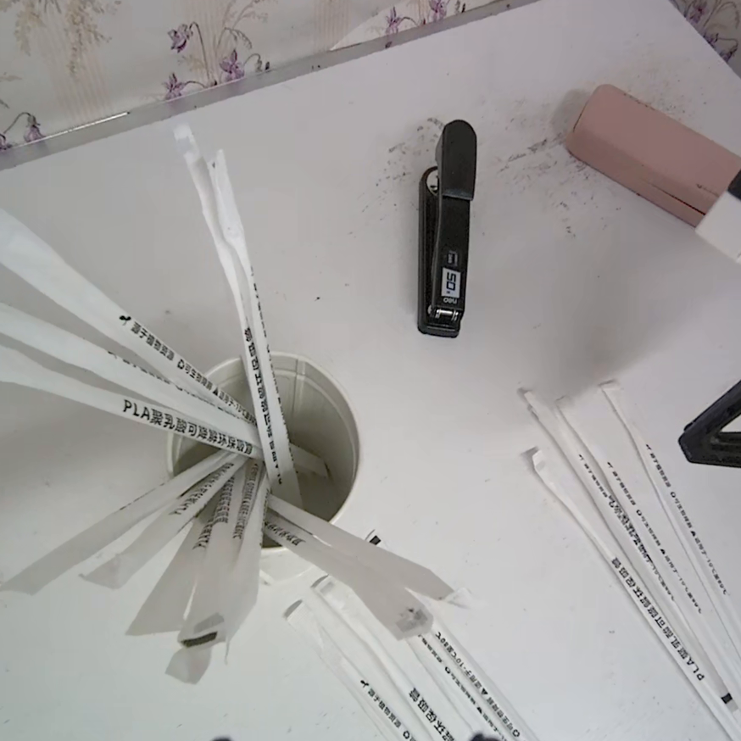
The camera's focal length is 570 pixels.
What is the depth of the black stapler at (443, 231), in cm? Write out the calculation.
Physical size ≈ 15.3 cm
Edges: (435, 335), (452, 121)
Size in the image = √((452 - 435)² + (335 - 121)²) = 215 px
Depth = focal length × physical size / size in the image = 570 × 15.3 / 215 = 40.6 cm
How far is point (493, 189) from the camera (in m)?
0.502
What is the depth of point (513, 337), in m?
0.453
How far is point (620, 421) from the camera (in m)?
0.442
